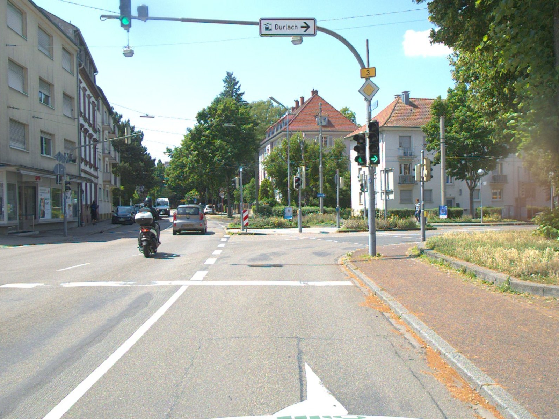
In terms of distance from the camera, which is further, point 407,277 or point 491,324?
point 407,277

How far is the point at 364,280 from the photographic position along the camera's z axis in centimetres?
1105

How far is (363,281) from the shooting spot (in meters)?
10.9

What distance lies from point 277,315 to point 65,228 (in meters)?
33.5

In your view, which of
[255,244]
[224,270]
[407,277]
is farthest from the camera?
[255,244]

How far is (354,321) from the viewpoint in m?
7.32

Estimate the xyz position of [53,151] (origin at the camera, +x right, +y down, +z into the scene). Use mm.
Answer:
(-14232, -3492, 35925)

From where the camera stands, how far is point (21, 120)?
3073 centimetres

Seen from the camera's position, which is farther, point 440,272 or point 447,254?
point 447,254

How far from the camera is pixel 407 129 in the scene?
63.5 meters

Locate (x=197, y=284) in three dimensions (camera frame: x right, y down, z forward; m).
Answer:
(-1.51, 1.33, 10.51)

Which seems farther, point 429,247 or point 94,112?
point 94,112

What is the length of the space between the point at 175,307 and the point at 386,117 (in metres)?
58.9

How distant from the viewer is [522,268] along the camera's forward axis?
9.47 m

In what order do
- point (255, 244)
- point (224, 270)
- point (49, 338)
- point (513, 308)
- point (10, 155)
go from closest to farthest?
1. point (49, 338)
2. point (513, 308)
3. point (224, 270)
4. point (255, 244)
5. point (10, 155)

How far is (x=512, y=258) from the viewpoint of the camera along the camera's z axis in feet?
37.2

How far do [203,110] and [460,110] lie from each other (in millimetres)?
28406

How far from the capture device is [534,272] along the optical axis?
9.00m

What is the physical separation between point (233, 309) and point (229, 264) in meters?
5.70

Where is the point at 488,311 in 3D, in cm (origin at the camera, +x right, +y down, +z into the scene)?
(273, 127, 733)

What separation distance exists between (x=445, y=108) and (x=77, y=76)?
32185mm

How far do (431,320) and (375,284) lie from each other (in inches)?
123

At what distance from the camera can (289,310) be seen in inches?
316
